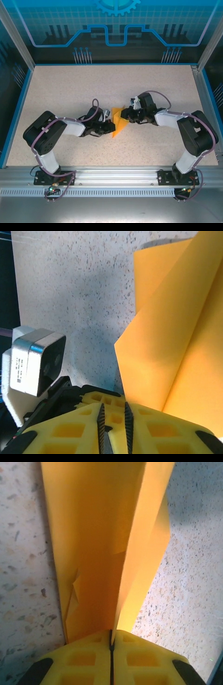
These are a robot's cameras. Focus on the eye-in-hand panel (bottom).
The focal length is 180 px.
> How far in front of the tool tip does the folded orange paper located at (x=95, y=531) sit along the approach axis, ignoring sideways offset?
0.7 inches
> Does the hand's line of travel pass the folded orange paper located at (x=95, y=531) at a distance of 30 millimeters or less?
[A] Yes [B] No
B
